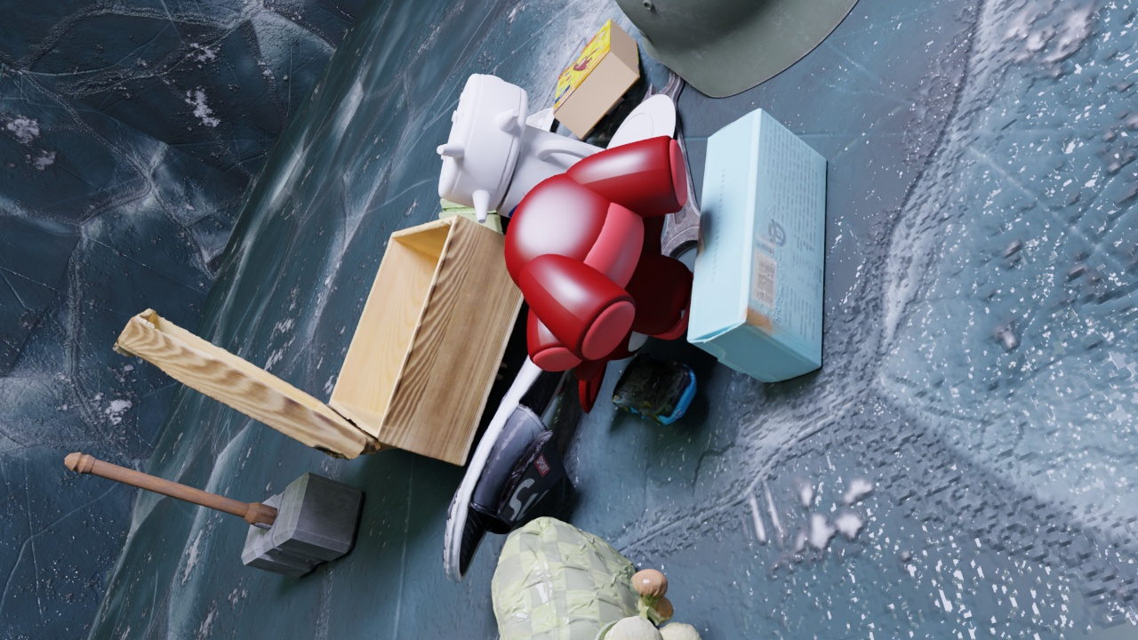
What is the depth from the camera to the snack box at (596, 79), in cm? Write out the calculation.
Opposite edges: (633, 38), (560, 123)
Real size across the view ≈ 12.1 cm
Apparent size = √((633 − 560)² + (123 − 38)²) = 112 px
Focal length ≈ 820 px
Depth = focal length × real size / apparent size = 820 × 12.1 / 112 = 88.6 cm
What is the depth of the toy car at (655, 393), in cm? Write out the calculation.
Opposite edges: (621, 374), (691, 402)
Real size across the view ≈ 5.6 cm
Apparent size = √((691 − 621)² + (402 − 374)²) = 75 px
Depth = focal length × real size / apparent size = 820 × 5.6 / 75 = 61.2 cm
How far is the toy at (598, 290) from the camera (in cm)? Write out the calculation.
Opposite edges: (590, 154), (590, 409)
Real size across the view ≈ 18.1 cm
Apparent size = 409 − 154 = 255 px
Depth = focal length × real size / apparent size = 820 × 18.1 / 255 = 58.2 cm
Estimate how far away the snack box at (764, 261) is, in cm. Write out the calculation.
Opposite edges: (769, 114), (752, 378)
Real size across the view ≈ 17.8 cm
Apparent size = √((769 − 752)² + (378 − 114)²) = 265 px
Depth = focal length × real size / apparent size = 820 × 17.8 / 265 = 55.1 cm
